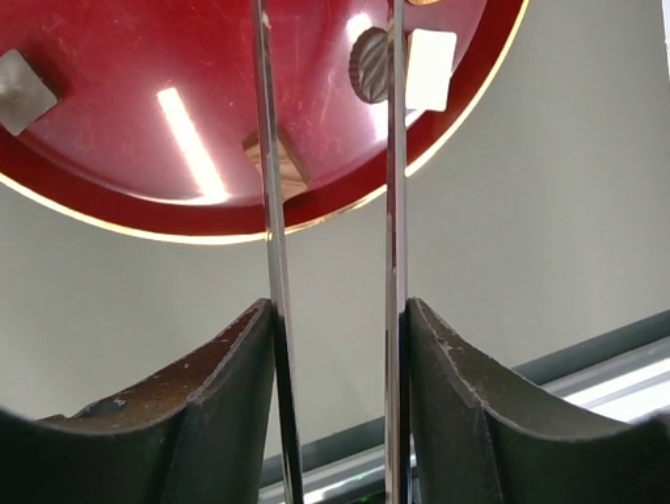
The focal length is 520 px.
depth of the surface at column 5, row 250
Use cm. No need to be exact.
27 centimetres
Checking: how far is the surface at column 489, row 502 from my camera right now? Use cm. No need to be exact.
6 centimetres
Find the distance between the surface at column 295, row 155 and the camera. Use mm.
265 millimetres
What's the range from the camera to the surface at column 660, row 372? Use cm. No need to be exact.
35 centimetres
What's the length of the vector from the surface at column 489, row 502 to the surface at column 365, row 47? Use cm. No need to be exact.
22 centimetres
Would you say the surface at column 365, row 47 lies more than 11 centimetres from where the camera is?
Yes
